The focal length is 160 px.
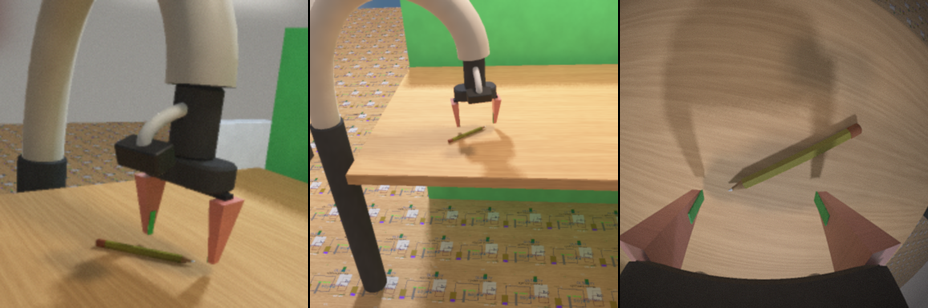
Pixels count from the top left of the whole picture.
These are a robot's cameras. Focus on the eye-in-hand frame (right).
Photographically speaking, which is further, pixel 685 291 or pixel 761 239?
pixel 761 239

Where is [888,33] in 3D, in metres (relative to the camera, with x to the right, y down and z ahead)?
(0.115, -0.113, 0.096)

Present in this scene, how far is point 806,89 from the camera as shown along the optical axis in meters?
0.108

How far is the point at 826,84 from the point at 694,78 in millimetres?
98

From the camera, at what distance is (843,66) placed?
0.343 feet

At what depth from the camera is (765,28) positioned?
0.301 feet

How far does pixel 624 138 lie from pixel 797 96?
16.0 cm

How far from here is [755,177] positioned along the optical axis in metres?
0.116

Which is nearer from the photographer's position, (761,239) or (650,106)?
(650,106)

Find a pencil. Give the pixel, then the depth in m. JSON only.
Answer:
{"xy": [798, 158], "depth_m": 0.114}

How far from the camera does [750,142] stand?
11.6 cm

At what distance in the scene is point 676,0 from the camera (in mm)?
72

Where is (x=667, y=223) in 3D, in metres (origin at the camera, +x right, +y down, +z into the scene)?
(-0.051, 0.034, 0.060)

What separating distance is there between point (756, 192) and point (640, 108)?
0.125 meters

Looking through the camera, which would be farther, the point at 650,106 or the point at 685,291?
the point at 650,106

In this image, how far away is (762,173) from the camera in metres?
0.116

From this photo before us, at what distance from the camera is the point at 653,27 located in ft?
0.254

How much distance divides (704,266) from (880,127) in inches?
9.90
